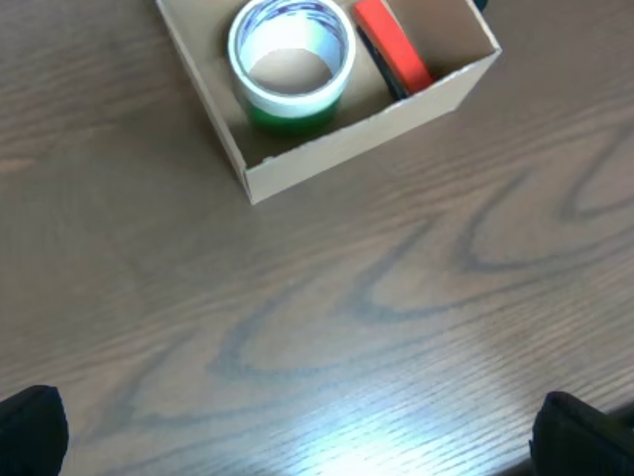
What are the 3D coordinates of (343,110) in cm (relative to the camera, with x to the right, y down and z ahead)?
(2.2, -10.8, 43.2)

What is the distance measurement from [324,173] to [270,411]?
194 mm

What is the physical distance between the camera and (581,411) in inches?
3.34

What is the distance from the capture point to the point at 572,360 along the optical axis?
1.342 feet

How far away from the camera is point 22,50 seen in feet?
1.392

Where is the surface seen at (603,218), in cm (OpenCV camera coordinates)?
(23.7, -1.6, 43.0)

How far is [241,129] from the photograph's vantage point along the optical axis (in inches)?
16.69

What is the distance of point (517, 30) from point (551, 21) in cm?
3.3

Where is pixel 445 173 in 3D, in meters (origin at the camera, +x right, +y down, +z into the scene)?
(0.106, -0.054, 0.428)

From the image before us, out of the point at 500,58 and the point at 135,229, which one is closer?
the point at 135,229

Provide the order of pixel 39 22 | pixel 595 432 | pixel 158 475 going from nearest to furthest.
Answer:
pixel 595 432
pixel 158 475
pixel 39 22

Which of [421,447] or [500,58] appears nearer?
[421,447]

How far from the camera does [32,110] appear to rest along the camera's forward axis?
416mm

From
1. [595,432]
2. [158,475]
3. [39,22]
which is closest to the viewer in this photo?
[595,432]

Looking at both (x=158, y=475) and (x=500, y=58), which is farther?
(x=500, y=58)

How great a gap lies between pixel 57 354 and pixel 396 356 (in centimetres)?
26.5

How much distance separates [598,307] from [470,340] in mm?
109

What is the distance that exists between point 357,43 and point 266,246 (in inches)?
7.63

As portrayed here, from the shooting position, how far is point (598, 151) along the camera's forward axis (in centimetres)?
43.9

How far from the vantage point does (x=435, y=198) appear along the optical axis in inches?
16.70

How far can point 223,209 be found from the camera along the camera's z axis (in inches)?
16.23

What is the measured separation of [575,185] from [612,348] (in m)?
0.135

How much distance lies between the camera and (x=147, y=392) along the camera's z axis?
0.386 metres
